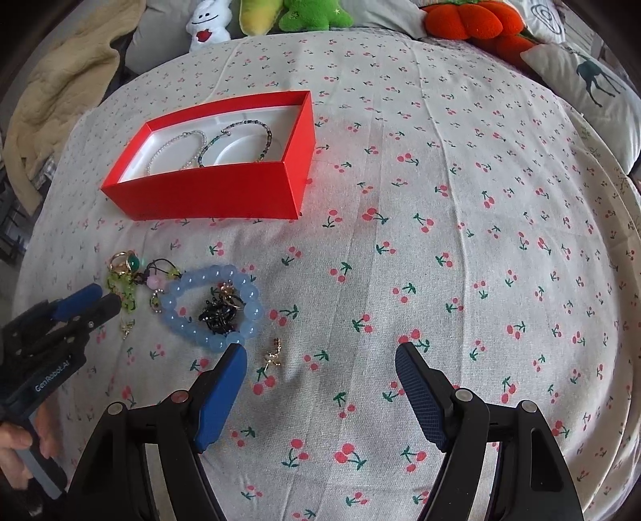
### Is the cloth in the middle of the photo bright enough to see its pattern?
Yes, it's clearly lit

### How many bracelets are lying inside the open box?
There are two bracelets in the box.

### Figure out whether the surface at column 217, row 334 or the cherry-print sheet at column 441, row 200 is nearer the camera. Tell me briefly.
Should be the surface at column 217, row 334.

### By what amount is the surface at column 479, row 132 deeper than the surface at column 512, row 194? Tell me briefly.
About 3.4cm further away.

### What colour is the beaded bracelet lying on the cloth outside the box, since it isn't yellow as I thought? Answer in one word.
Blue

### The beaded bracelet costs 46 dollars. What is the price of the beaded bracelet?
46 dollars

